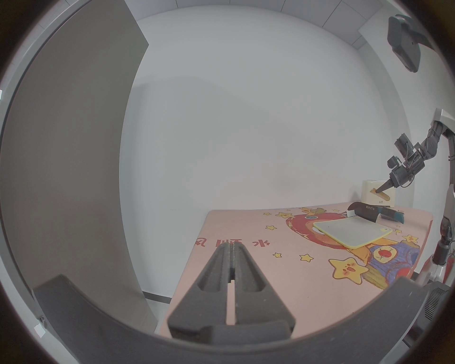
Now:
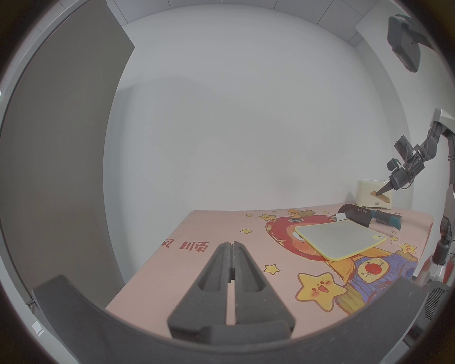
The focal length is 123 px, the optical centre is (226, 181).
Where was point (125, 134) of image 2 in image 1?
[139, 134]
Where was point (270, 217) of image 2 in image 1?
[287, 215]
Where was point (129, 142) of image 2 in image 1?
[143, 142]
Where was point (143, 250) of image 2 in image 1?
[156, 251]
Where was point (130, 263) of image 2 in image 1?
[142, 265]
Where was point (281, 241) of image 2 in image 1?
[305, 235]
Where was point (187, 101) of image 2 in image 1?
[203, 102]
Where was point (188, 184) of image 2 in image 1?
[206, 184]
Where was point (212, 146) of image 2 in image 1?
[229, 146]
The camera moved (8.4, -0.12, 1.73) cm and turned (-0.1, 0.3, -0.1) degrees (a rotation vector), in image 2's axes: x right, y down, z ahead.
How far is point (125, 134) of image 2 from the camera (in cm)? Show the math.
Same point in image 1: (139, 134)
Lens distortion: too large to triangulate
Estimated depth ≈ 57.5 cm
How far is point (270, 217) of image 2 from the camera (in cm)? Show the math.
Same point in image 1: (287, 215)
Lens distortion: too large to triangulate
Estimated depth ≈ 49.6 cm
